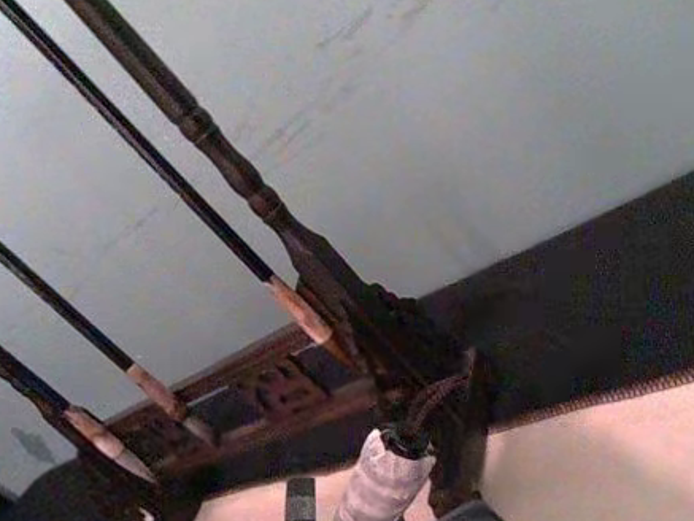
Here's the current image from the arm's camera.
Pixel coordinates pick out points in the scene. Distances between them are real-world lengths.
| measured distance the point at 493,382 to the point at 670,267 | 10.6cm. |
| the point at 670,267 depth value | 32.0cm. |
| the point at 413,351 to the point at 404,69 straight line | 18.0cm. |
| the point at 200,24 vs the point at 493,382 closest | The point at 493,382. |
| the point at 404,69 z-depth | 38.2cm. |
| distance camera to the point at 413,351 | 29.3cm. |
| the point at 143,312-the point at 620,240 closer to camera | The point at 620,240. |
| spatial distance the point at 620,240 to the point at 143,312 | 42.0cm. |
